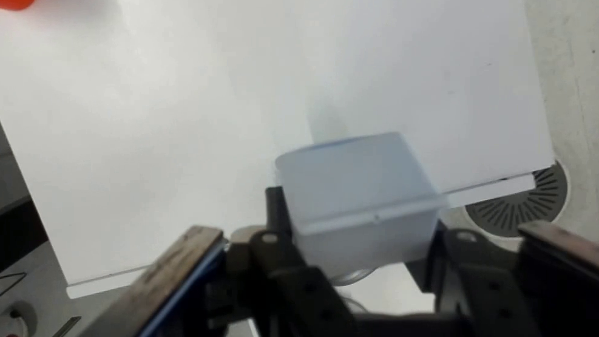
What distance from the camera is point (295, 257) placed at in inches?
4.47

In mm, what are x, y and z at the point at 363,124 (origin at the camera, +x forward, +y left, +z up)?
(254, -35, 25)

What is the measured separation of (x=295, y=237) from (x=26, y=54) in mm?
215

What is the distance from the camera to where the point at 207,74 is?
0.25 meters

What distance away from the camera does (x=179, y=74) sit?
24.9cm

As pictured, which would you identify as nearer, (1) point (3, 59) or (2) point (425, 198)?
(2) point (425, 198)

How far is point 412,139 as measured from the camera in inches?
10.08

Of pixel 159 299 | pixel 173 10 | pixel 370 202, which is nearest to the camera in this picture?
pixel 159 299

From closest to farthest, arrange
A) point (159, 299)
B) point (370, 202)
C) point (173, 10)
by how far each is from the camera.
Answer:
point (159, 299)
point (370, 202)
point (173, 10)

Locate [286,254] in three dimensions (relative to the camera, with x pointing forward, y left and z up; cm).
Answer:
(11.5, 0.4, -2.2)

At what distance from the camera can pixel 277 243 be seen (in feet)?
0.40

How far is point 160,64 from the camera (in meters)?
0.25

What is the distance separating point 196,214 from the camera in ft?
0.88

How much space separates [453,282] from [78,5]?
23.9 centimetres

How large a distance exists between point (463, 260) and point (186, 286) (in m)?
0.07

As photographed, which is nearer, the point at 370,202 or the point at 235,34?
the point at 370,202

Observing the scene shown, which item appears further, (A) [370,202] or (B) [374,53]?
(B) [374,53]

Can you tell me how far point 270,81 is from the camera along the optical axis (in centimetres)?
24.9

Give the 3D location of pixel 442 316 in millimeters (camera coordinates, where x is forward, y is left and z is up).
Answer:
(101, -31, -33)

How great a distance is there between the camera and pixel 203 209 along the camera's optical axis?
0.879 feet

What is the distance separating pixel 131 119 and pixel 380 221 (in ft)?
0.59

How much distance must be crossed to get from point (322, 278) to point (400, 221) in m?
0.04

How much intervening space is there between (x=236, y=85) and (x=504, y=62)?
0.14m
